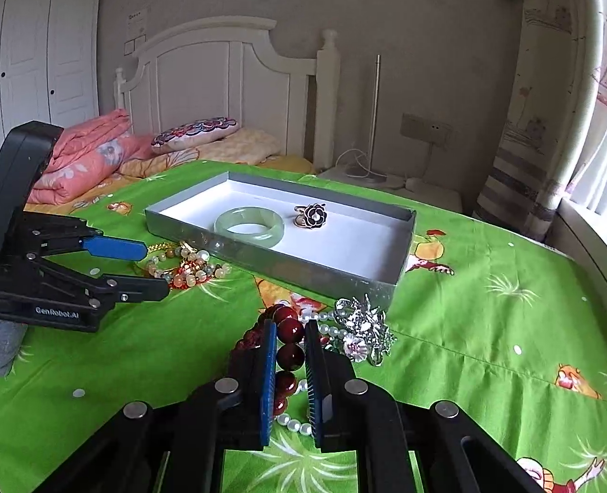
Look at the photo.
Depth to the folded pink quilt seen at (91, 158), please.
(1) 91.4 centimeters
(2) 175.7 centimeters
(3) 337.6 centimeters
(4) 648.6 centimeters
Answer:
1
Depth to the white floor seen at (357, 243), please.
(1) 90.3 centimeters
(2) 32.8 centimeters
(3) 19.8 centimeters
(4) 54.4 centimeters
Answer:
2
Depth to point (342, 110), please.
(1) 107.5 centimeters
(2) 225.8 centimeters
Answer:
1
Depth to the silver brooch seen at (363, 324), please.
(1) 31.7 centimeters
(2) 20.9 centimeters
Answer:
2
Depth to point (326, 103), please.
(1) 104.2 centimeters
(2) 60.2 centimeters
Answer:
1
Depth to the green patterned cloth seen at (499, 324), please.
(1) 15.2 centimeters
(2) 22.2 centimeters
Answer:
2
How far is point (536, 270) from where the picture was taken?
(1) 30.8 centimeters
(2) 17.0 centimeters
Answer:
1
